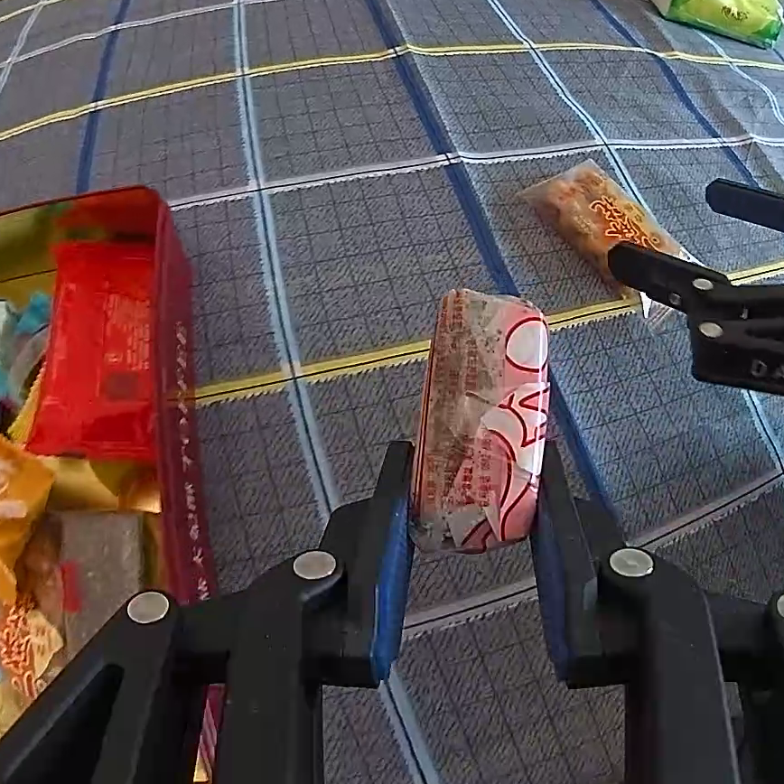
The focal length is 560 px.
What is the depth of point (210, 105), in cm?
29.8
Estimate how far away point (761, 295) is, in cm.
17.4
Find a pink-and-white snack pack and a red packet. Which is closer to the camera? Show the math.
Pink-and-white snack pack: pixel (485, 389), depth ≈ 10.8 cm
Red packet: pixel (98, 386), depth ≈ 17.2 cm
Compare the depths: 10.8 < 17.2
Closer to the camera: pink-and-white snack pack
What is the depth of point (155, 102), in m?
0.29
